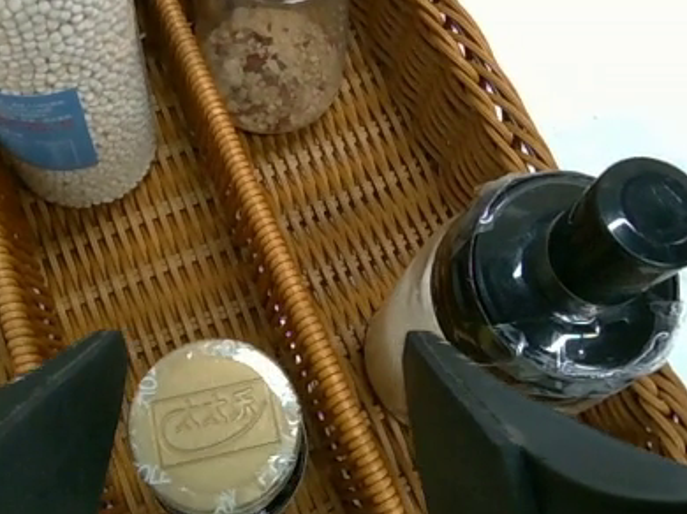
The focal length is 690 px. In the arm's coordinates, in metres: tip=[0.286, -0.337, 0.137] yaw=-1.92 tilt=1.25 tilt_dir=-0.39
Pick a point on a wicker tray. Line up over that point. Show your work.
Wicker tray: pixel (266, 242)
Going straight down, the gripper lands at: (234, 426)
Offset right in the image ~ 0.007 m
Offset up in the image ~ 0.050 m
Image right, in the arm's axes = (cos(yaw), sin(yaw)) = (cos(-1.92), sin(-1.92)) = (-0.342, -0.940)
Image up, in the arm's axes = (-sin(yaw), cos(yaw)) = (0.940, -0.342)
Move = offset right * image right + offset up * image up = 0.007 * (-0.342, -0.940) + 0.050 * (0.940, -0.342) = (0.045, -0.024) m
New position = tip + move = (0.286, -0.337) + (0.045, -0.024) = (0.331, -0.361) m
Length of the move = sqrt(0.045**2 + (-0.024)**2) = 0.051 m
Already lined up (within 0.02 m)? 0.051 >= 0.02, so no
